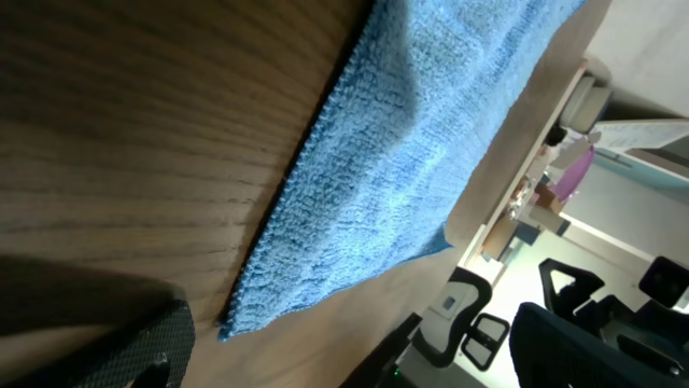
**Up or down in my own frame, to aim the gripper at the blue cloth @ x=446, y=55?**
up

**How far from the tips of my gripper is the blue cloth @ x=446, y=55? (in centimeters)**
11.5 centimeters

